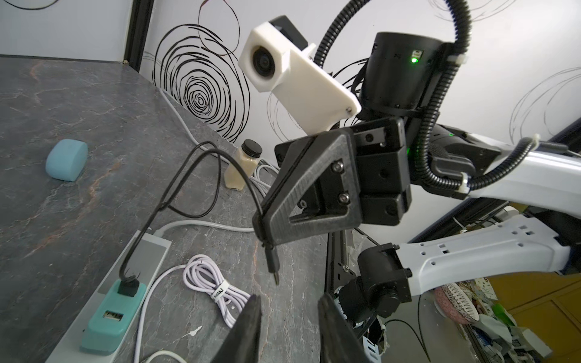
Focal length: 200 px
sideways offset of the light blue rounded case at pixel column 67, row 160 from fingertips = Left 28.6 cm
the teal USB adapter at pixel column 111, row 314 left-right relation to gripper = Left
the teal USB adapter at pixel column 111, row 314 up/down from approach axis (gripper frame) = Down 7.5 cm
